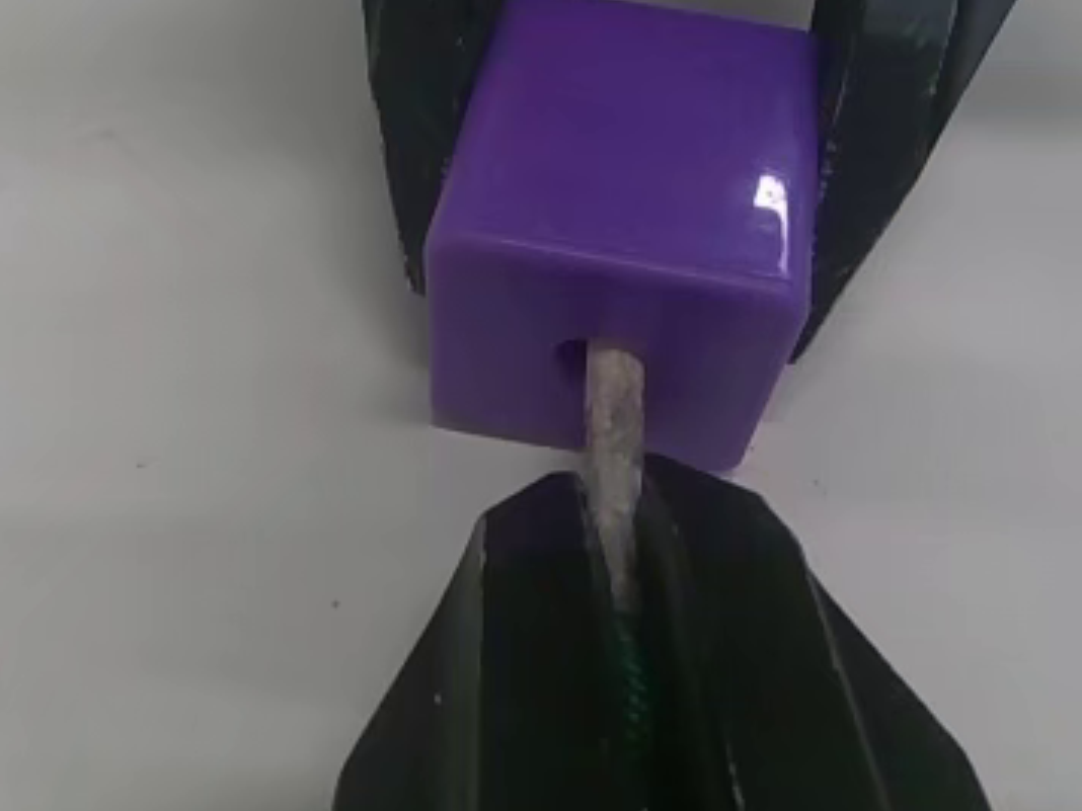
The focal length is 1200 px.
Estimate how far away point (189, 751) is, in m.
0.10
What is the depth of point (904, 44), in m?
0.10
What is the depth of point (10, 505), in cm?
10.6
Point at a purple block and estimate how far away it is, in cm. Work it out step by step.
Location: (633, 183)
Edge pixels: (443, 200), (809, 259)
Span in the image = √((809 − 443)² + (259 − 200)²) = 371 px
Real span ≈ 2.8 cm
Depth = focal length × real span / span in the image = 1200 × 2.8 / 371 = 9.1 cm
